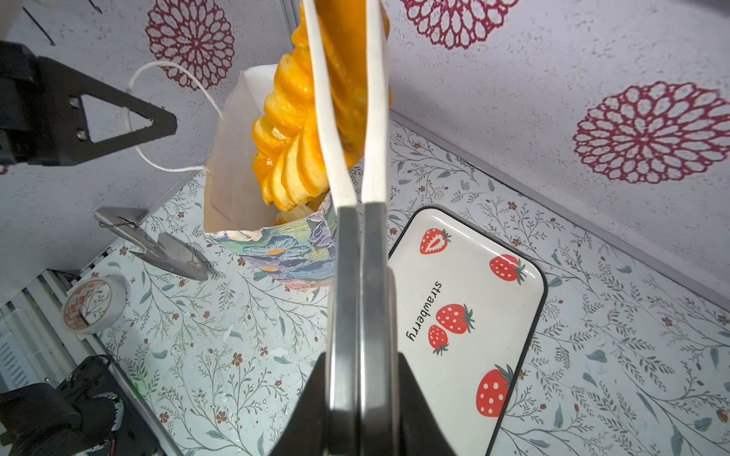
For this image, determine the depth of the spot at x=545, y=30. No need to be exact. Say it as you would aloud.
three hundred sixty-nine millimetres

For this image, determine the depth of the spot at x=120, y=337. No need to be exact. Say it as you would aloud.
four hundred fifty-seven millimetres

For this image, determine the depth of the spot at x=219, y=81. No need to be exact. Say it as you would aloud.
five hundred ninety-one millimetres

